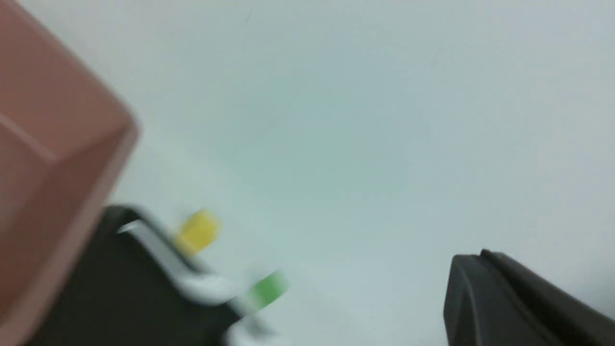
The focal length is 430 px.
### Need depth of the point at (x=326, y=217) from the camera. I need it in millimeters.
about 701 millimeters

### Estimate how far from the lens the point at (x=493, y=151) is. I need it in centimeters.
about 64.3 centimeters

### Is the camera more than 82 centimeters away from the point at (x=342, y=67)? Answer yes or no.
no

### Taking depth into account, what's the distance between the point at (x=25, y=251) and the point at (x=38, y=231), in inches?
about 0.9 inches

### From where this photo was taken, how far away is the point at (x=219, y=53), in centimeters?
about 56.4 centimeters

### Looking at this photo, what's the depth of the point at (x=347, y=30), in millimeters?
about 551 millimeters

